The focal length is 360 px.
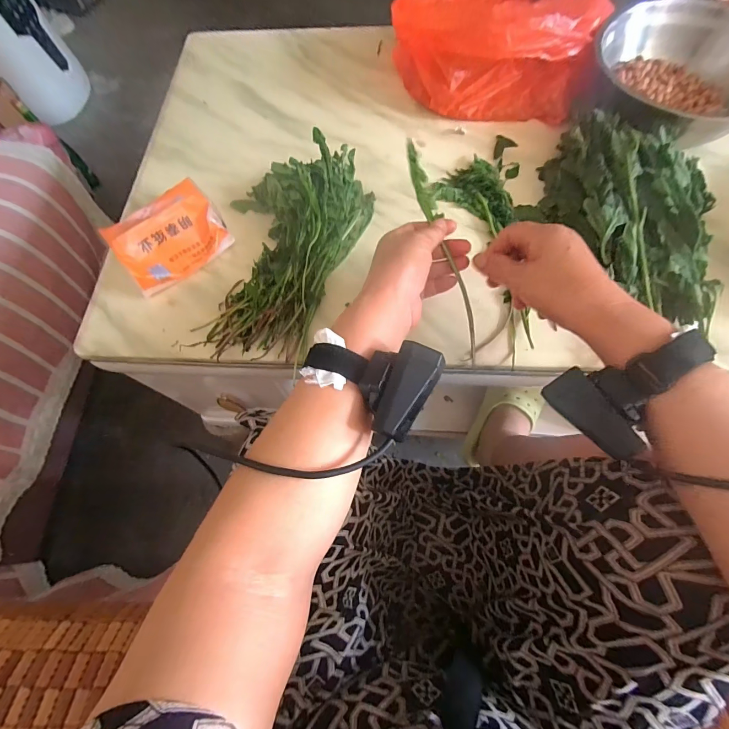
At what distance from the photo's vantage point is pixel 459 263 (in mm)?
367

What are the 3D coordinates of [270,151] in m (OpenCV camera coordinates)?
(-0.143, -0.325, 0.557)

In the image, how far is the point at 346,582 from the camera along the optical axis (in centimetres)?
33.7

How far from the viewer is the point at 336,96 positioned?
0.588 meters

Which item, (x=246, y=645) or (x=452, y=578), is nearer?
(x=246, y=645)

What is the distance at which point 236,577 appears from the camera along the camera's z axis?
0.213 m

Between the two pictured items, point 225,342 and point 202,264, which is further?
point 202,264

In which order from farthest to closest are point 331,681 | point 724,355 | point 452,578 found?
1. point 452,578
2. point 724,355
3. point 331,681

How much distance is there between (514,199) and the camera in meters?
0.486

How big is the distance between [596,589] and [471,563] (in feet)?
0.672

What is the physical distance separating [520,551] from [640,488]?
0.145 m

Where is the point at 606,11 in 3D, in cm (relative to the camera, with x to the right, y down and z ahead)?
(32.3, -47.1, 48.9)

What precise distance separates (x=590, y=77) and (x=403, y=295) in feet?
1.567

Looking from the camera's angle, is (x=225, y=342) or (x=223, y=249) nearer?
(x=225, y=342)

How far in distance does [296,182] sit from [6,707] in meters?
0.691

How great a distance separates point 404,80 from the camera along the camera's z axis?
0.568 m

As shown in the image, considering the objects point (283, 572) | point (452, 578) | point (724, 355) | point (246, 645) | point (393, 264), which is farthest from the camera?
point (452, 578)

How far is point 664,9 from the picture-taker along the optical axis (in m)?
0.483

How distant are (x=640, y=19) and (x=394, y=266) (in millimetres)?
560

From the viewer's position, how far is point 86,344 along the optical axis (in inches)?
17.62

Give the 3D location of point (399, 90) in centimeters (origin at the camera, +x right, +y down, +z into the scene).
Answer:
(5.5, -43.3, 57.6)

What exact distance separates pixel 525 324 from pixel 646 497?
20.6cm

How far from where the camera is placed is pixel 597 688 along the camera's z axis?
275mm
